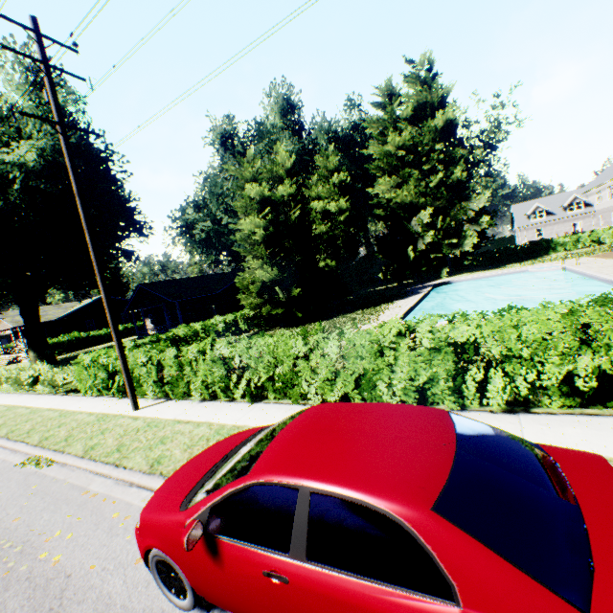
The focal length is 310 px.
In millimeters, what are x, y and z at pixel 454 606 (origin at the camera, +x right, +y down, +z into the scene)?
(860, 1746, 1782)

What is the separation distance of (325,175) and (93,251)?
2795 cm

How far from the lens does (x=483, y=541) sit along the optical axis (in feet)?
6.00

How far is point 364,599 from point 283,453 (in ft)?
3.78

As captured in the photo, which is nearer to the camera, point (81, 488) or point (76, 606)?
point (76, 606)

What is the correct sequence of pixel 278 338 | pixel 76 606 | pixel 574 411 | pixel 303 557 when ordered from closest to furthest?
1. pixel 303 557
2. pixel 76 606
3. pixel 574 411
4. pixel 278 338

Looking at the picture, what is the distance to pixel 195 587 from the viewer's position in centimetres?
298

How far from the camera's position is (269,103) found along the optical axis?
34.8 meters

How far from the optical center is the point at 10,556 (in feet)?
15.0

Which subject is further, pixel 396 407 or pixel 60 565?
pixel 60 565

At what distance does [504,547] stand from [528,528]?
0.25 meters

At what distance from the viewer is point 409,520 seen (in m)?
1.98

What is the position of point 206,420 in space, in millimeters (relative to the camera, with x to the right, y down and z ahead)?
(-2584, 2931, 7914)

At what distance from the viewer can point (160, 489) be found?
12.5 ft

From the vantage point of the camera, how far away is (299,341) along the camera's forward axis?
7.39m

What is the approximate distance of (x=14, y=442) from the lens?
363 inches

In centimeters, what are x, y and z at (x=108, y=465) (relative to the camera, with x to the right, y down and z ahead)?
(-422, 339, 655)

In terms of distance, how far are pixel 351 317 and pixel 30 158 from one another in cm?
2337

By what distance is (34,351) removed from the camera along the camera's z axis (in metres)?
27.8

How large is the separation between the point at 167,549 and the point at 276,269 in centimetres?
1975

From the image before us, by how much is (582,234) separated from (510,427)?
1721 inches

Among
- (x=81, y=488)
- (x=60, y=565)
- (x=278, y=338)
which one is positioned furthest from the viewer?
(x=278, y=338)

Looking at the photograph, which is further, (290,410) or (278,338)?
(278,338)
